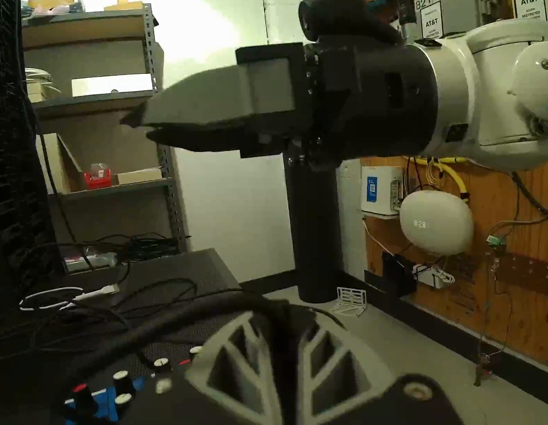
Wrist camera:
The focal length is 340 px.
Using depth, how far is the surface at [188, 178] from the surface at [265, 278] in m? Leave out the unit. 0.75
Length of the straight line joining the surface at [367, 307] and the surface at [249, 67] in m? Leave out the unit. 1.74
How far off is the surface at [365, 284] from whoever took this picture in m? Leave out the unit. 1.75
depth of the surface at [102, 224]
Answer in m. Leave out the unit. 1.68
Distance from the surface at [102, 224] to the surface at [169, 259] in m? Leave out the unit. 1.24
